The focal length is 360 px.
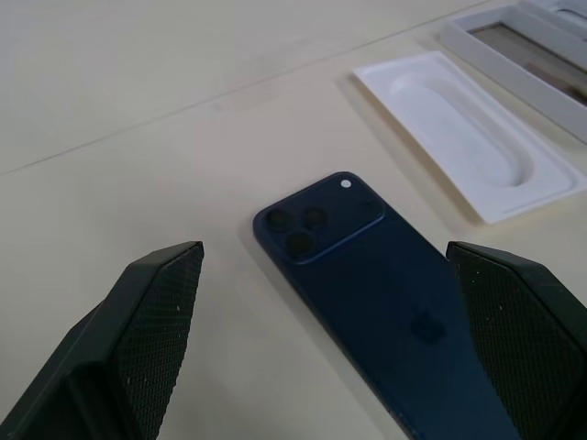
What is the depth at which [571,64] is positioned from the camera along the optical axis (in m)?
0.31

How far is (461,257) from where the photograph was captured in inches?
3.75

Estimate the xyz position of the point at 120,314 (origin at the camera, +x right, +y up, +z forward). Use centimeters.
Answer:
(-3.0, -1.6, 6.2)

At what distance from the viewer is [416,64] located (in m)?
0.29

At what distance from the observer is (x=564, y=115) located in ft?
0.85

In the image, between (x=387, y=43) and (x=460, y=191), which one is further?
(x=387, y=43)

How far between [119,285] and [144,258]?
1.2 cm

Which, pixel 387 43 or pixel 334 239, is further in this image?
pixel 387 43

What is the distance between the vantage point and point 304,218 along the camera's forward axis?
0.19 m

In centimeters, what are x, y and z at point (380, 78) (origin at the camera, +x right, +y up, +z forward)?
(6.6, 11.1, 27.6)

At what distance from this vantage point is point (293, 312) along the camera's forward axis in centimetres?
16.4

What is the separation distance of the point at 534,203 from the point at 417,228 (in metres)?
0.07

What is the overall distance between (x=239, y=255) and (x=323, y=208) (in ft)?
0.17

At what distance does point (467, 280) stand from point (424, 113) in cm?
19.3

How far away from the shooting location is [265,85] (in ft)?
0.87

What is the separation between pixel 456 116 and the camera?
255mm

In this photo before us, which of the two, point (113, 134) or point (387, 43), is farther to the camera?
point (387, 43)

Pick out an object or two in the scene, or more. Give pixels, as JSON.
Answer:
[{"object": "phone", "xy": [385, 292]}]
